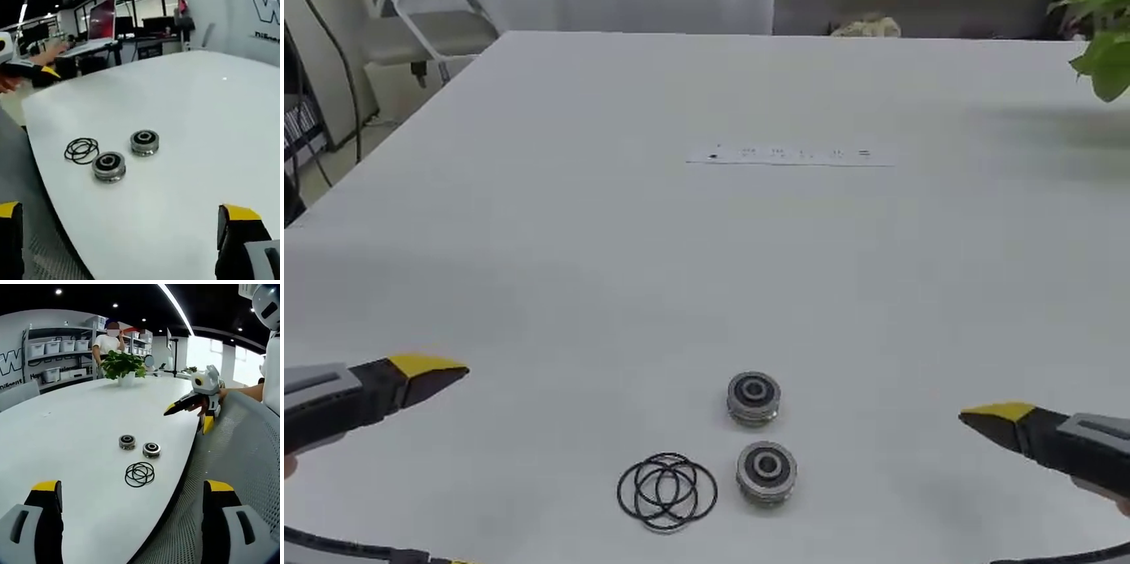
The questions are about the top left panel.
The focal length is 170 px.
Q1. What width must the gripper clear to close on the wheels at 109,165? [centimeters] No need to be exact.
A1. 4 centimeters or so.

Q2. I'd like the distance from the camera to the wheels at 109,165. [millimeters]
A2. The camera is 201 millimeters from the wheels at 109,165.

